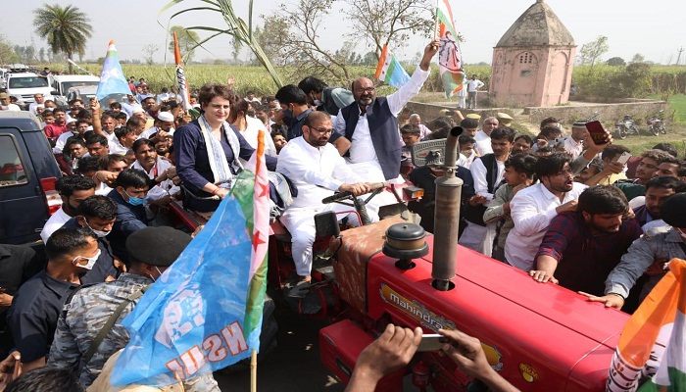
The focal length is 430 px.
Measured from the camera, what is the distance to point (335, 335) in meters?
2.81

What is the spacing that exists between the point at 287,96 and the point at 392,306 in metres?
3.16

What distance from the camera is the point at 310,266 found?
3.42 m

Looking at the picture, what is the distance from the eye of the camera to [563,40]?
19.9m

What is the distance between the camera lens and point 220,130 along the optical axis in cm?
394

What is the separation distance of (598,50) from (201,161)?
6100cm

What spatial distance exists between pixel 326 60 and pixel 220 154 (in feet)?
31.7

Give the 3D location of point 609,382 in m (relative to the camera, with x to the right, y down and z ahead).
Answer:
(0.97, 0.68, 1.56)

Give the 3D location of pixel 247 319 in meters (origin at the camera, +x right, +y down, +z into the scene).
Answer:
(-0.42, 0.55, 1.90)

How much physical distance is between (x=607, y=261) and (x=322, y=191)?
86.1 inches

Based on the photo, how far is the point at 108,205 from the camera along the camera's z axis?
125 inches

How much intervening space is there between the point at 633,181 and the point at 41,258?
542 cm

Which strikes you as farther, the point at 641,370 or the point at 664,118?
the point at 664,118

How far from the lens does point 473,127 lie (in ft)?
21.0

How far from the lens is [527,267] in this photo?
321cm

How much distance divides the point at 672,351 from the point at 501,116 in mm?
6539

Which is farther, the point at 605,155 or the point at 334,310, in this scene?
the point at 605,155

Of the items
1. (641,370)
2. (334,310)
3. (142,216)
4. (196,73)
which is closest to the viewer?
(641,370)

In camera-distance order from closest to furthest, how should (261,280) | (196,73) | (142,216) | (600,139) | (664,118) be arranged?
(261,280), (600,139), (142,216), (664,118), (196,73)

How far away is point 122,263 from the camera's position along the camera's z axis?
11.8 feet

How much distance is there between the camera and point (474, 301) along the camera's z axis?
2221 mm

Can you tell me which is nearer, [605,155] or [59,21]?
[605,155]

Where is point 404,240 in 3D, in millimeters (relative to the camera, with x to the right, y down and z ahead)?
(336, 244, 2357)
